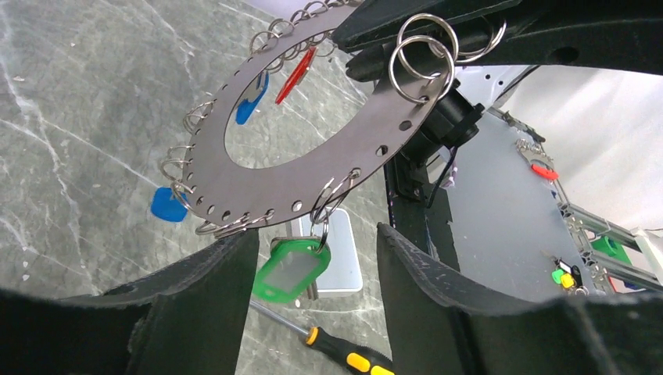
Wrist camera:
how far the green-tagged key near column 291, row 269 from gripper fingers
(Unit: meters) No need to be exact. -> approximately 0.02 m
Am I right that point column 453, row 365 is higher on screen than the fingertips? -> no
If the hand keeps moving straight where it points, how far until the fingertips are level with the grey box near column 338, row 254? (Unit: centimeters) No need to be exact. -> approximately 10 cm
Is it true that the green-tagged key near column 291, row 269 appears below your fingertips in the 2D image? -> yes
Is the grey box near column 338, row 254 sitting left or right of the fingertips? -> right
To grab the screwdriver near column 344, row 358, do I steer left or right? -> right
